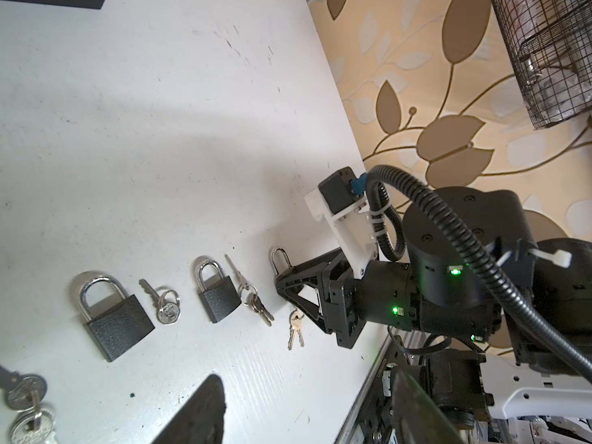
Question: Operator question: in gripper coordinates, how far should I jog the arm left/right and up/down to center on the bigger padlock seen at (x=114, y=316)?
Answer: Left: 12.8 centimetres and down: 3.7 centimetres.

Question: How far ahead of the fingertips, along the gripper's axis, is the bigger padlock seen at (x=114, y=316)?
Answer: 7.7 centimetres.

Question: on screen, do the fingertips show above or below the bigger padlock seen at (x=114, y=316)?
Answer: Below.

